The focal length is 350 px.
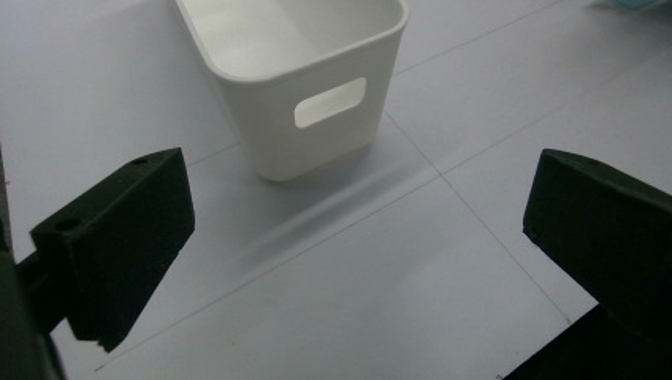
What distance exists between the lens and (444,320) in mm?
181

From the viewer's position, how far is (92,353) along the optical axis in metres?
0.174

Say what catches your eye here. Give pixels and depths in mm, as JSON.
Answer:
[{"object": "white oblong bin", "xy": [306, 87], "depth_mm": 153}]

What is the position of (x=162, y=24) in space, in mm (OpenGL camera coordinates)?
(-156, 149, -307)

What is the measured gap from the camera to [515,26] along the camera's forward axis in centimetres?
30.1

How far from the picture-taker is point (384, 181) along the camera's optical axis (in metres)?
0.224

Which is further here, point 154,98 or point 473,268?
point 154,98

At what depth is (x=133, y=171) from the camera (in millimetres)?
76

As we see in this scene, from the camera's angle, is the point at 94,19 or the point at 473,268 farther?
the point at 94,19

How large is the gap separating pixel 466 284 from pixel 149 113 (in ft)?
0.808

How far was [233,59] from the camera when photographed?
279 mm

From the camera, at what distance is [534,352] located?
17.4cm

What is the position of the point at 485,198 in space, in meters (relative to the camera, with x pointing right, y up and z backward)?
(0.095, -0.005, -0.218)

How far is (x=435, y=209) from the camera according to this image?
0.214 m

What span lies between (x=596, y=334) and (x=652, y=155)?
13.9 centimetres

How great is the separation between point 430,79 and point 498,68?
2.29 inches

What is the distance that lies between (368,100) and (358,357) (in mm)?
135
